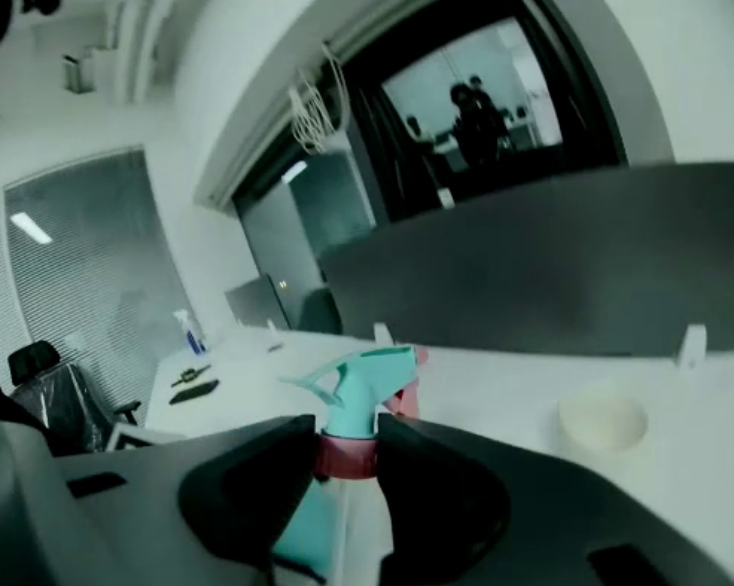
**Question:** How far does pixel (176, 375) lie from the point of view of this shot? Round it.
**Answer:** I'd say 73 cm.

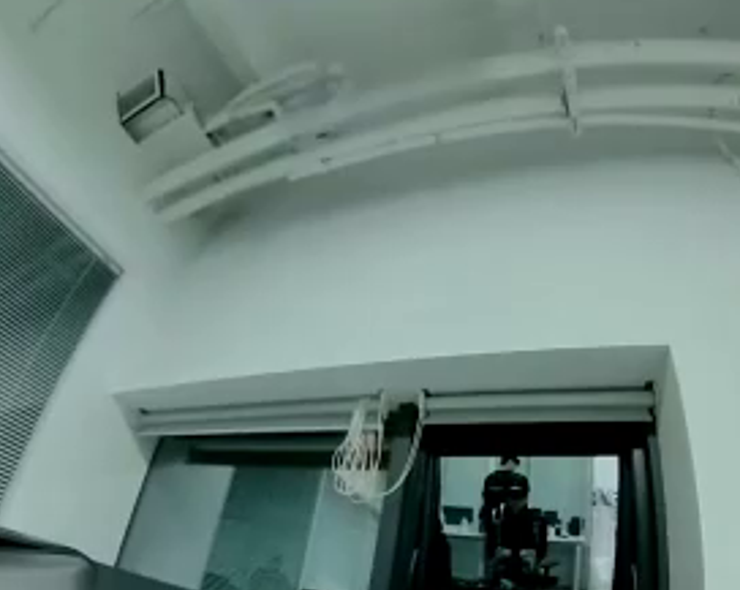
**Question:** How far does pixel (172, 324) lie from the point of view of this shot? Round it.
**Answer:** I'd say 192 cm.

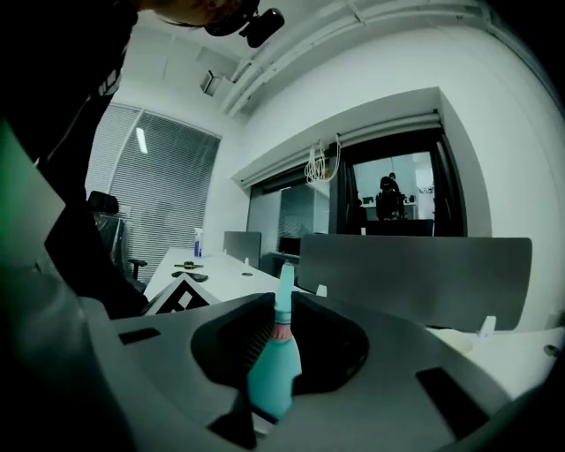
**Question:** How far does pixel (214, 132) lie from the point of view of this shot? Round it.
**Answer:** I'd say 152 cm.

